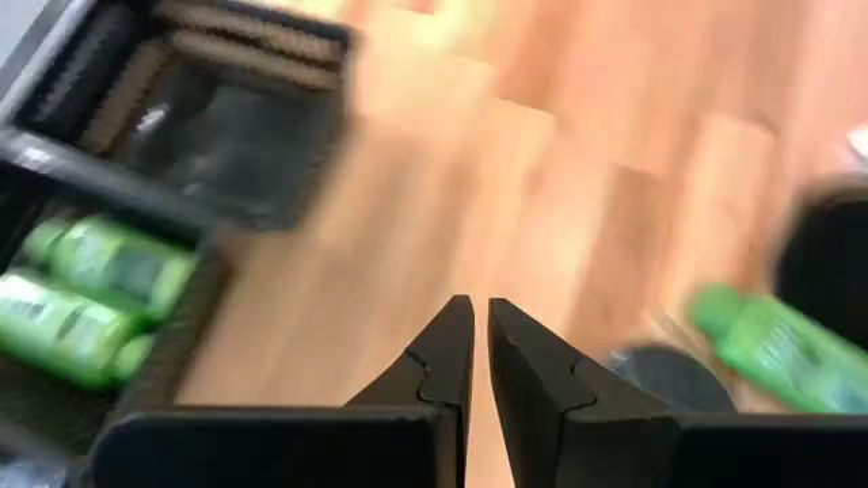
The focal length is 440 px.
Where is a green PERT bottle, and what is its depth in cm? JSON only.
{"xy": [791, 357], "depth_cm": 19.2}
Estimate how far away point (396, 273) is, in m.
0.239
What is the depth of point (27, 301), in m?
0.218
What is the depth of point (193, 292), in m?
0.197
